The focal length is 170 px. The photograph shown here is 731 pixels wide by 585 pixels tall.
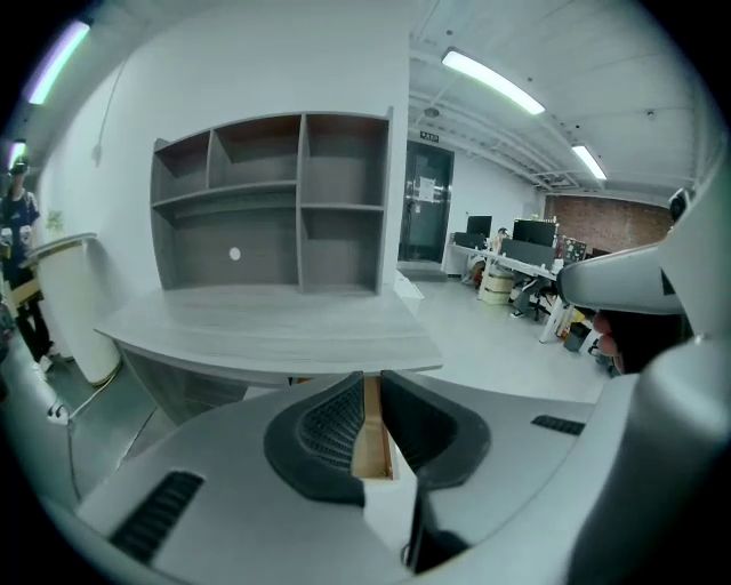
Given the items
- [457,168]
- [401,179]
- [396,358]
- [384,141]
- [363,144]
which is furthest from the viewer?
[457,168]

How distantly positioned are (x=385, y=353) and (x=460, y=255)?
349.1 centimetres

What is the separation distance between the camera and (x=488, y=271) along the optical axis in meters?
2.270

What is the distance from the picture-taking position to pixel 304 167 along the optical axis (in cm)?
41.0

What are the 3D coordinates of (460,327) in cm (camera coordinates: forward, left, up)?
(168.4, -96.5, -38.6)

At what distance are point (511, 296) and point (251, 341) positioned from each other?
10.258 ft

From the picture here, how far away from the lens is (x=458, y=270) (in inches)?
129.27

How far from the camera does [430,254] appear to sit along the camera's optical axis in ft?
10.836

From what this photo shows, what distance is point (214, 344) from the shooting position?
0.255 meters

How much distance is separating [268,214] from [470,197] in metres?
3.685

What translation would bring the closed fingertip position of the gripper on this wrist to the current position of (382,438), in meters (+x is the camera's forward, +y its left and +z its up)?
(0.170, -0.016, -0.238)

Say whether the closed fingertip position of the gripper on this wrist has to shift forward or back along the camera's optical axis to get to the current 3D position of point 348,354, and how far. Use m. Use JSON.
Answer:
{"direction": "forward", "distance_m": 0.175}

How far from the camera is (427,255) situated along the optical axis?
331.0cm

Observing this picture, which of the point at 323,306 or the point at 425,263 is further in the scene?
the point at 425,263

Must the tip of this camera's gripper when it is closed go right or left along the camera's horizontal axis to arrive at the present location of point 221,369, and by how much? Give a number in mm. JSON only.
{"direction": "left", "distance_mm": 255}

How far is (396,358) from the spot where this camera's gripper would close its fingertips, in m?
0.189

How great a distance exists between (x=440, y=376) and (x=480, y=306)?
62.28 inches

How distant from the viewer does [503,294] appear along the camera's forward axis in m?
2.254

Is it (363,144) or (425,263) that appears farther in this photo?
(425,263)

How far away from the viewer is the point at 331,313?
0.414 m

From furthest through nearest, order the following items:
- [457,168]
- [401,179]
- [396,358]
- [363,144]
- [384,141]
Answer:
[457,168]
[401,179]
[363,144]
[384,141]
[396,358]

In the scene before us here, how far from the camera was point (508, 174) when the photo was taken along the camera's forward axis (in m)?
2.718

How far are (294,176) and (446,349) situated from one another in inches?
60.12

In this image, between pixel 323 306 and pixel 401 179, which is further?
pixel 401 179

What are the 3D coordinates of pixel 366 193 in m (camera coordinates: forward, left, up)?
(0.523, 0.012, 0.321)

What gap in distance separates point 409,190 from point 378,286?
302.1 cm

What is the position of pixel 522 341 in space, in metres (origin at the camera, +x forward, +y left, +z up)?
(1.430, -1.610, -0.529)
